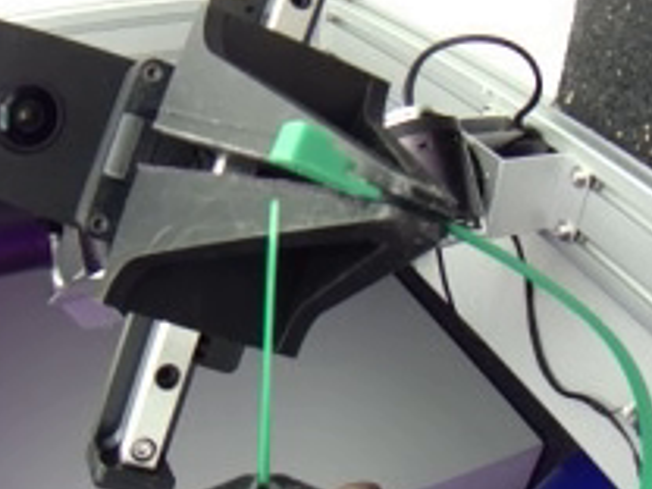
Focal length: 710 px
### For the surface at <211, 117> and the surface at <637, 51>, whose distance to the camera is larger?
The surface at <637, 51>.

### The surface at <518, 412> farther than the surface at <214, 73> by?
169 cm.

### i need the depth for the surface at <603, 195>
43 cm.

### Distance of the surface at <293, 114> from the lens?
11 cm.

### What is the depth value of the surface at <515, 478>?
171 cm.

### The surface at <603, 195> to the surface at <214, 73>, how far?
35 cm.

